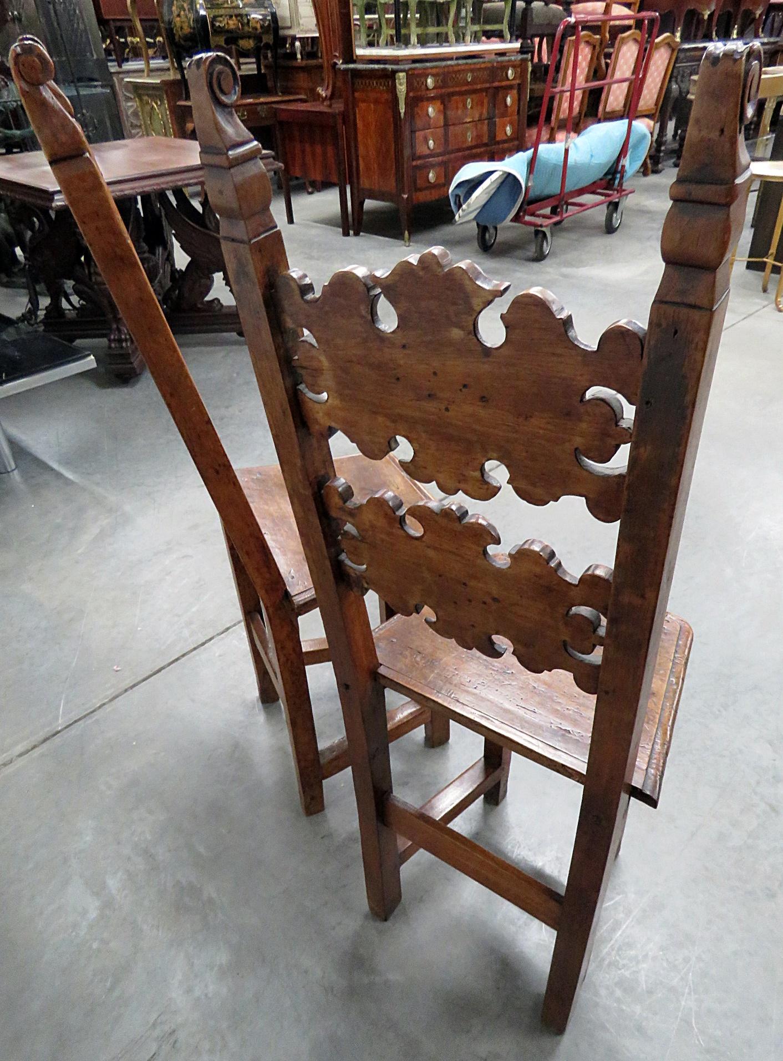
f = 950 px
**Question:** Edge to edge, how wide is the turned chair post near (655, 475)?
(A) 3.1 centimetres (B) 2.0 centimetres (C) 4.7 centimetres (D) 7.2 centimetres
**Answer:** C

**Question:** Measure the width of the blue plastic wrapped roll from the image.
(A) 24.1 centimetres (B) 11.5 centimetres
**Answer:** A

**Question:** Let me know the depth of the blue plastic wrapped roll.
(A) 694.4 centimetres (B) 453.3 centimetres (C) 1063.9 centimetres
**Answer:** B

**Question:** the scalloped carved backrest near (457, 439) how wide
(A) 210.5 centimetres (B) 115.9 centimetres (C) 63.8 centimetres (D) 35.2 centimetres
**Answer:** D

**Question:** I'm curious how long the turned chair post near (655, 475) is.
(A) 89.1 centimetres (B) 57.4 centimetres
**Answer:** A

